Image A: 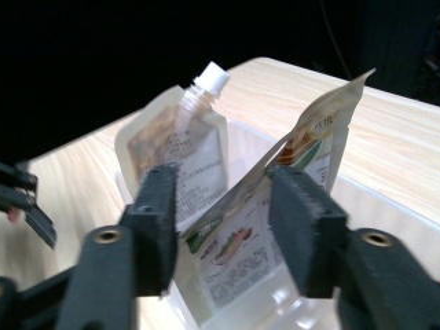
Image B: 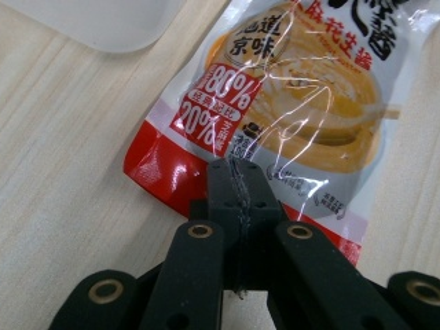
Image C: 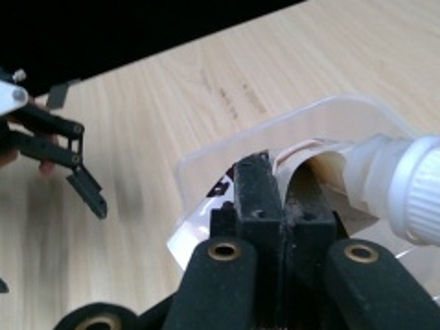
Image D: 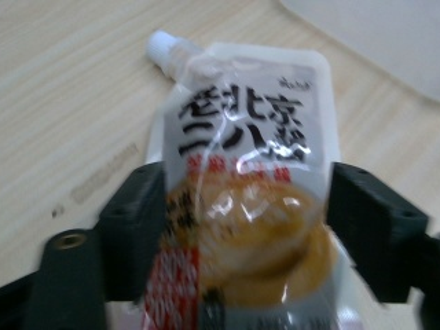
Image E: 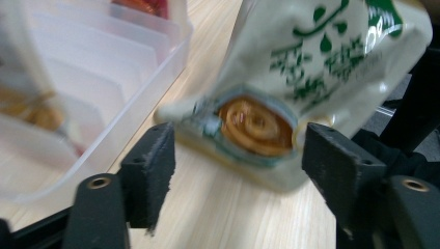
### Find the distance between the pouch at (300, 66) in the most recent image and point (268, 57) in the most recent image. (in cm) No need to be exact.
about 2 cm

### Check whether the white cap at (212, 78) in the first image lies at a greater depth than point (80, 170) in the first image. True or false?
false

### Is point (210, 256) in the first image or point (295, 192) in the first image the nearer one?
point (295, 192) in the first image

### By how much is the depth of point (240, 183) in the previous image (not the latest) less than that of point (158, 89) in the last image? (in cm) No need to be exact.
10 cm

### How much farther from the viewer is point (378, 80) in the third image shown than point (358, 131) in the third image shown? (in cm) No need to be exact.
about 13 cm

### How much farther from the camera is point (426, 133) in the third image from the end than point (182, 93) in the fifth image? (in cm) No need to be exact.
7 cm

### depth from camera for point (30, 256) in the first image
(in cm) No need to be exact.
about 32 cm

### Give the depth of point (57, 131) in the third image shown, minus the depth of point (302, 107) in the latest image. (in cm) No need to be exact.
15 cm

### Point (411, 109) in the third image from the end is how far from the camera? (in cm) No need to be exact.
about 35 cm

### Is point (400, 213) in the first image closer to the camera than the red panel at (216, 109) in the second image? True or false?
false

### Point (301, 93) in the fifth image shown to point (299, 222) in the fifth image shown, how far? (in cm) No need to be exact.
about 11 cm

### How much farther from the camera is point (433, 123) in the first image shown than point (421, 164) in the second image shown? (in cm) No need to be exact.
26 cm

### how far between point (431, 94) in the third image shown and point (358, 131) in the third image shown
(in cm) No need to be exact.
about 16 cm

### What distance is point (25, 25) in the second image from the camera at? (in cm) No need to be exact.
about 12 cm

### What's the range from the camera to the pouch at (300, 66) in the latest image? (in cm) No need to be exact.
about 14 cm

